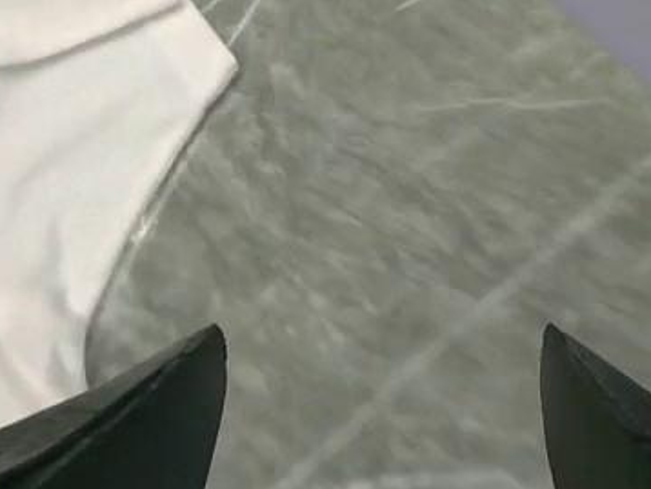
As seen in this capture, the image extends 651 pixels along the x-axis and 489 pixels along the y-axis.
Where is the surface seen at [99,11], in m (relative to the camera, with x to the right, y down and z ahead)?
(-0.103, -0.107, 0.343)

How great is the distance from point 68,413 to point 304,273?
0.25m

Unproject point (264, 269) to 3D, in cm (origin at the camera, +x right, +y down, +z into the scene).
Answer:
(-2.8, 1.2, 34.8)

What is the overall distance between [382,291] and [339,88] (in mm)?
104

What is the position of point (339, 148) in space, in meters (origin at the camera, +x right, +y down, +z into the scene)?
(0.007, -0.048, 0.358)

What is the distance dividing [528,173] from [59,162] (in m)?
0.23

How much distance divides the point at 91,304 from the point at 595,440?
0.28 meters

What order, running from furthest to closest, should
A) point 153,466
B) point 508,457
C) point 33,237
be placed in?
1. point 508,457
2. point 33,237
3. point 153,466

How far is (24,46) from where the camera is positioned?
336 millimetres

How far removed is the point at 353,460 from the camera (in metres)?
0.35

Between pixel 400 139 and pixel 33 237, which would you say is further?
pixel 400 139

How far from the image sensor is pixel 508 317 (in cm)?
36.5

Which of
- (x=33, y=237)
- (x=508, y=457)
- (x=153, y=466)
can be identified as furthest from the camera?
(x=508, y=457)

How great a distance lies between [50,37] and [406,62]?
0.550ft

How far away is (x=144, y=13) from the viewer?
1.137 ft

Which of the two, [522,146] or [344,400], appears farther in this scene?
[522,146]

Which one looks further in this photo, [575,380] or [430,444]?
[430,444]

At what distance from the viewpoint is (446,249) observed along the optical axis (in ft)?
1.19

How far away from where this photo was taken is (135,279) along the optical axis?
34.0 cm

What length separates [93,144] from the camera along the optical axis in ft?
1.12

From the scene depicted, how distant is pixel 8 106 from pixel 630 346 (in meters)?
0.33

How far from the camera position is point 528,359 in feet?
1.20

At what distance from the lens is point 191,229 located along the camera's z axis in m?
0.34
